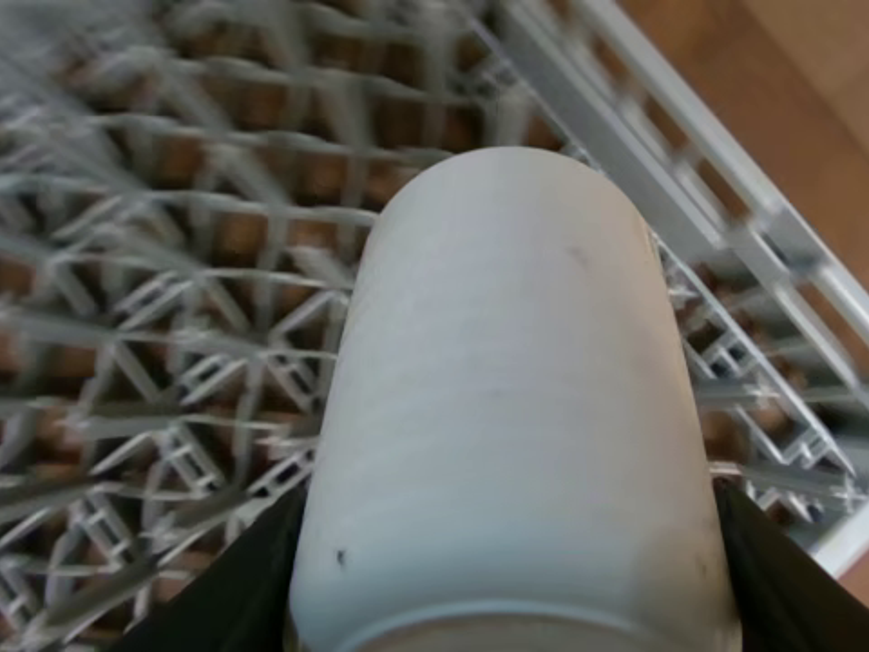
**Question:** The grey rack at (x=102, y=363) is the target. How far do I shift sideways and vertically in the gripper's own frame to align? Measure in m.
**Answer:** Left: 0.202 m, down: 0.071 m

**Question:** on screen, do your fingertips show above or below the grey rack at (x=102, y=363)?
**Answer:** Below

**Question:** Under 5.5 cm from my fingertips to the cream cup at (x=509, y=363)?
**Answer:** Yes

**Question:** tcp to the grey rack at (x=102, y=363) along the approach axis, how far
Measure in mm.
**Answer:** Approximately 190 mm

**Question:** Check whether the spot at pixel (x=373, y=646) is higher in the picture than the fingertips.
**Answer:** No

